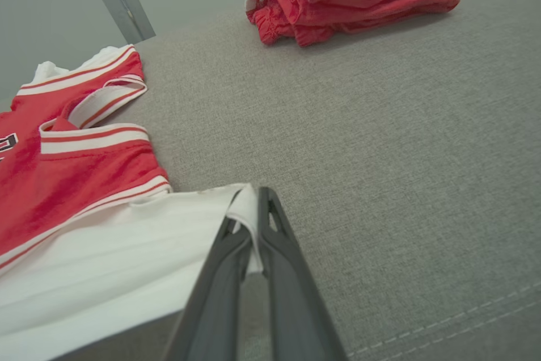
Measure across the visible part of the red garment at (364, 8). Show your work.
Real size ≈ 19.0 cm
Edges: (253, 8), (452, 8)
Size in the image = 452 − 253 = 199 px
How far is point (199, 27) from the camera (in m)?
0.367
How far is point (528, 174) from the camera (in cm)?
13.5
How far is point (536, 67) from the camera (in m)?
0.176
